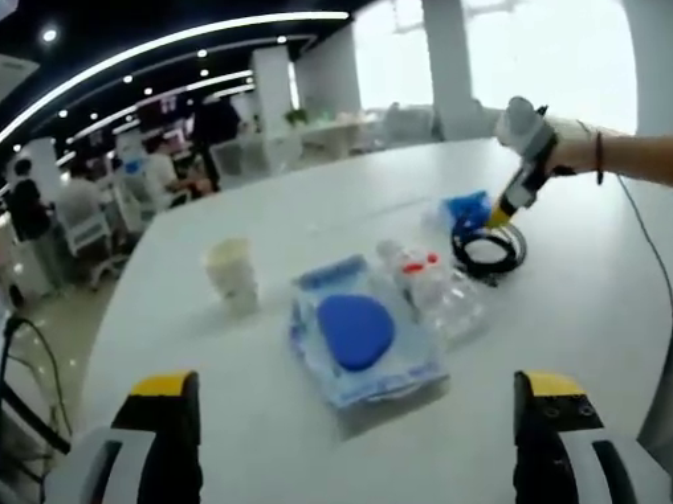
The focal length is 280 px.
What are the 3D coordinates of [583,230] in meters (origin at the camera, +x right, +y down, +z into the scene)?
(0.474, -0.043, 0.385)

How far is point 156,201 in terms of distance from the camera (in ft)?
6.499

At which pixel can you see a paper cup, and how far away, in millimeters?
[232, 274], 317 millimeters

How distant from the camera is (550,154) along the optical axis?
262 millimetres

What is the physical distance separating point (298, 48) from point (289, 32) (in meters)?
1.095

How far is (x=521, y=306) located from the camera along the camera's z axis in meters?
0.273

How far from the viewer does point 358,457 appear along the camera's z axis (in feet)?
0.560

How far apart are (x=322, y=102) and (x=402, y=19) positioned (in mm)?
2856

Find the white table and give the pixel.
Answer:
[318, 500]

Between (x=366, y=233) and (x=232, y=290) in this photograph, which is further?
(x=366, y=233)

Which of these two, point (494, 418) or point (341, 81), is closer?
point (494, 418)

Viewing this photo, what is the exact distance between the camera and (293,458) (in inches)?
6.88

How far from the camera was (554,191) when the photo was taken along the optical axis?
1.884 feet

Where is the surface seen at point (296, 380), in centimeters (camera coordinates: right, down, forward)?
(-4.0, 12.1, 24.6)

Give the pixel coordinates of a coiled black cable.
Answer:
[488,250]

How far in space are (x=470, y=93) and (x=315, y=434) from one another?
310.5cm

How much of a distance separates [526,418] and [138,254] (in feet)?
2.559

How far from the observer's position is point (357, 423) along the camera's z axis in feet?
0.648

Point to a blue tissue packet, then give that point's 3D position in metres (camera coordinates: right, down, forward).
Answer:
(466, 208), at (0.241, -0.082, 0.478)

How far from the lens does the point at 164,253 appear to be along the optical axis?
22.36 inches

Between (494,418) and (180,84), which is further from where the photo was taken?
(180,84)

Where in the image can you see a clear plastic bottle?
[437,294]
